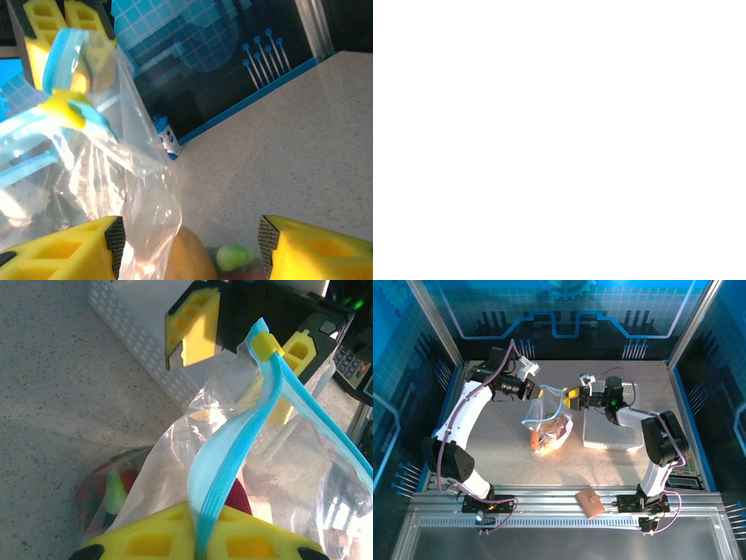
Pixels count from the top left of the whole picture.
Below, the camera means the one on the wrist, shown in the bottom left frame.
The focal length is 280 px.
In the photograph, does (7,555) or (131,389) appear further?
(131,389)

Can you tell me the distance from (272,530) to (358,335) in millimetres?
241

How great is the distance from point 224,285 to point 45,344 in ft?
0.86

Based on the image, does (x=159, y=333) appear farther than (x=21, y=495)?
Yes

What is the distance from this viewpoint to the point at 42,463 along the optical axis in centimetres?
32.3

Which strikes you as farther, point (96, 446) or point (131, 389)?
point (131, 389)

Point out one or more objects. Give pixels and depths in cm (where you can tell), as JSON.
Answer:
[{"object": "blue zipper", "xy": [214, 486], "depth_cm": 6.7}, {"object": "yellow slider", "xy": [268, 348], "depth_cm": 11.2}, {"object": "white perforated basket", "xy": [131, 306]}]

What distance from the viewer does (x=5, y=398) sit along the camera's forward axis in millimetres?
327

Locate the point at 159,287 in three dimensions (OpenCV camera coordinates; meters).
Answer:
(-0.044, -0.220, 0.460)

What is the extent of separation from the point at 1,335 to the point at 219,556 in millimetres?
390

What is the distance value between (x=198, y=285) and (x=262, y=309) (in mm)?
50

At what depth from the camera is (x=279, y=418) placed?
0.17 metres

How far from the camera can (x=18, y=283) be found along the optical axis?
14.59 inches

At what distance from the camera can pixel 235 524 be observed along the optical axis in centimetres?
7.4

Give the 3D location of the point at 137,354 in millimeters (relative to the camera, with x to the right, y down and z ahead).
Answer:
(-68, -92, 392)

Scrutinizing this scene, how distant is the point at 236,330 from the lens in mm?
229

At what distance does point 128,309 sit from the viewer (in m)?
0.33

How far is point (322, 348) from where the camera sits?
0.16 m
